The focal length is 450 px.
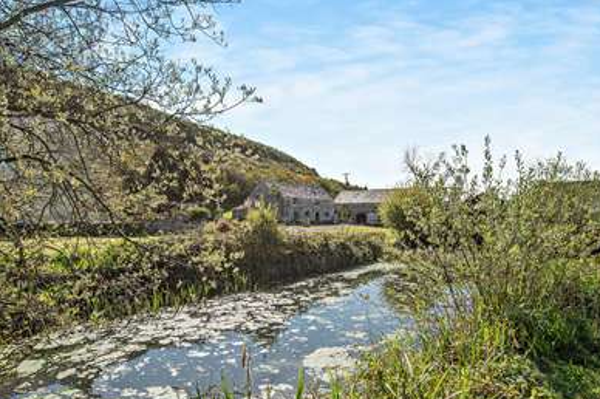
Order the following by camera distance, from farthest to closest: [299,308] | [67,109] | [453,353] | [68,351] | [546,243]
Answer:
[299,308] → [68,351] → [546,243] → [453,353] → [67,109]

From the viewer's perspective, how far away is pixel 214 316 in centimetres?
1146

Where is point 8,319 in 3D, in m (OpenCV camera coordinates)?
(-2.73, 1.14, 4.25)

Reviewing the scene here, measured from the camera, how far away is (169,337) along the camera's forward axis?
942 cm

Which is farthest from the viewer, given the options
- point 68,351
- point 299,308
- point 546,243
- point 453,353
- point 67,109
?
point 299,308

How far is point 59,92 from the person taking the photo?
4.54 metres

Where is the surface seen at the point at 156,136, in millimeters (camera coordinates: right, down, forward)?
(-1541, -661, 4998)

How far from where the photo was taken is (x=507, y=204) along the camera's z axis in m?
7.30

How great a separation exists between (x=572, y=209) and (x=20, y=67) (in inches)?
344

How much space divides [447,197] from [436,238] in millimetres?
709

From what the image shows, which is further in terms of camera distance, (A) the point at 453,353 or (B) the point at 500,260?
(B) the point at 500,260

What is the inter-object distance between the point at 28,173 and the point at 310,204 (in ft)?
170

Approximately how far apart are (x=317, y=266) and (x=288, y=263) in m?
2.15

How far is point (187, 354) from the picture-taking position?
8329 millimetres

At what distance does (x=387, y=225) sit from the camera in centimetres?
2924

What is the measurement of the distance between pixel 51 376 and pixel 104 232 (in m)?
3.58

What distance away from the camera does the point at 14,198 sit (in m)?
4.20

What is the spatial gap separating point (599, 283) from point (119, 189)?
8.51 meters

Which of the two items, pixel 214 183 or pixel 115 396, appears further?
pixel 115 396

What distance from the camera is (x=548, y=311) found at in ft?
22.7

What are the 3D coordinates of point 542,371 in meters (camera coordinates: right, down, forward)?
(3.26, 2.32, 5.80)

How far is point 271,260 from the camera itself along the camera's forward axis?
18.3 meters

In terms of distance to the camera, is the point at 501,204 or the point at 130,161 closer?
the point at 130,161
